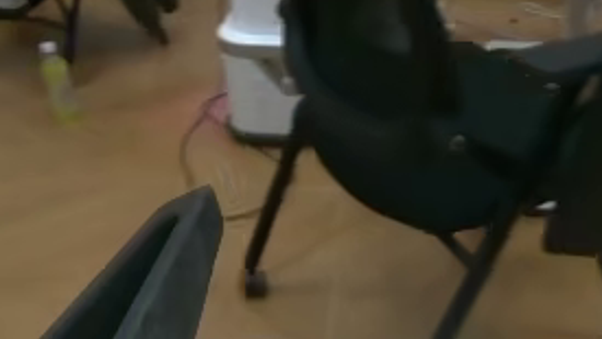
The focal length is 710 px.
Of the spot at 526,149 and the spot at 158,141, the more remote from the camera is the spot at 158,141.
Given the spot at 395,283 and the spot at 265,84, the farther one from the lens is the spot at 265,84.
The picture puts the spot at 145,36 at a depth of 8.7ft.
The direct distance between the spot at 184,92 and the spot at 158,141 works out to 0.9ft.
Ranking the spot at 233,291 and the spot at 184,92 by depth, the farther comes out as the spot at 184,92.
